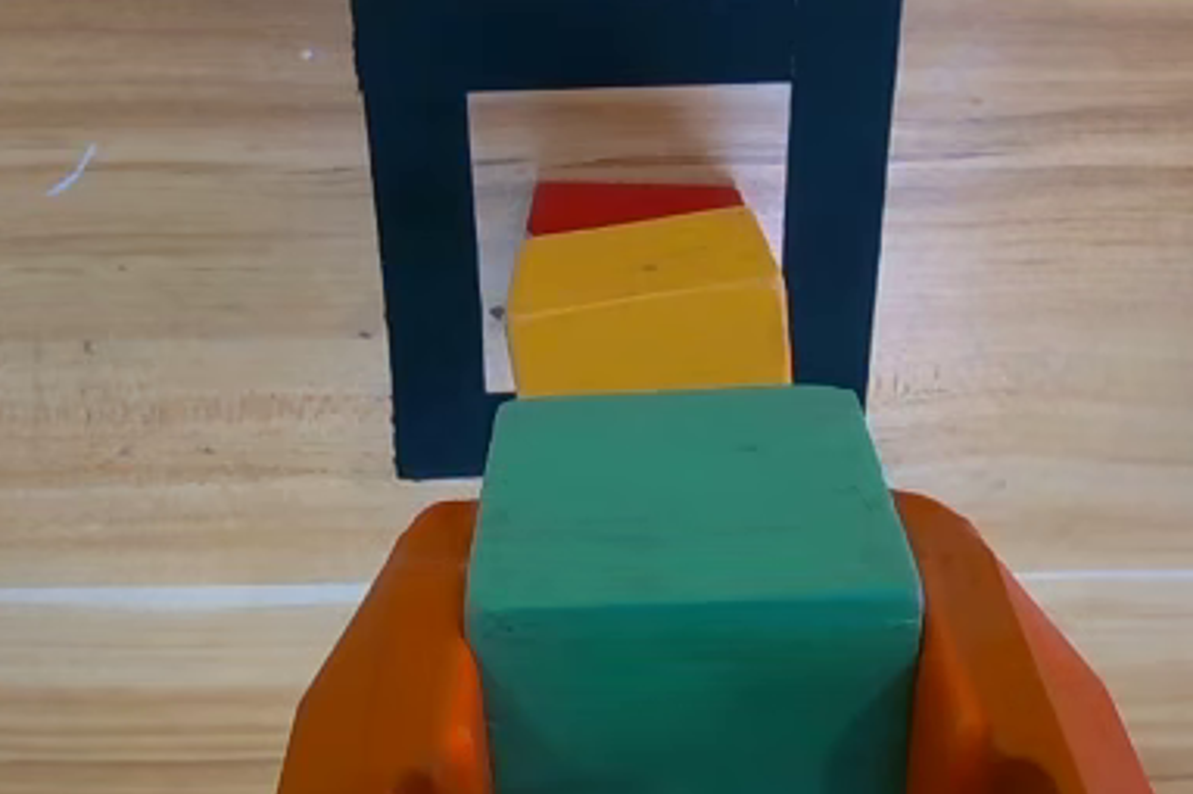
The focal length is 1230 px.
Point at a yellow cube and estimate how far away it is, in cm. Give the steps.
Position in the image: (652, 306)
Endpoints: (507, 309), (784, 295)
Size in pixels = √((784 - 507)² + (309 - 295)²) = 277 px
Real size ≈ 3.9 cm
Distance = focal length · real size / size in pixels = 1230 · 3.9 / 277 = 17.3 cm
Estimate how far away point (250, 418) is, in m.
0.27
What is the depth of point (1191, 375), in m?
0.26
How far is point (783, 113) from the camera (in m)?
0.24
